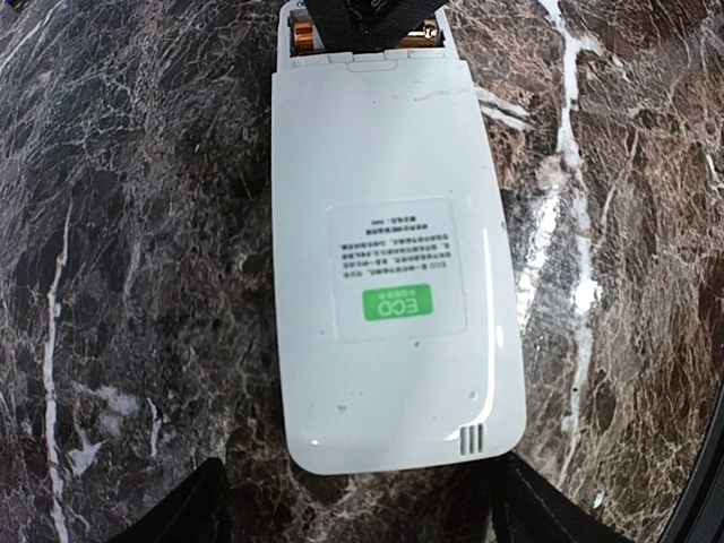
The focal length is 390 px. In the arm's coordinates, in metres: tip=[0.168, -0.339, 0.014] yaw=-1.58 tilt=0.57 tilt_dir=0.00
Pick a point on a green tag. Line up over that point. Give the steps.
Green tag: at (401, 302)
Going straight down, the gripper lands at: (361, 473)
Gap right in the image ≈ 0.010 m
Gap up in the image ≈ 0.046 m
Image right, in the arm's axes = (cos(yaw), sin(yaw)) = (cos(-1.58), sin(-1.58)) = (-0.009, -1.000)
Image up, in the arm's axes = (-sin(yaw), cos(yaw)) = (1.000, -0.009)
Move = gap right × image right + gap up × image up = 0.010 × (-0.009, -1.000) + 0.046 × (1.000, -0.009) = (0.046, -0.010) m
Target = tip + move = (0.168, -0.339) + (0.046, -0.010) = (0.214, -0.349) m
Distance to move = √(0.046² + (-0.010)²) = 0.047 m
Lined up before moving (within 0.02 m)? 0.047 ≥ 0.02, so no
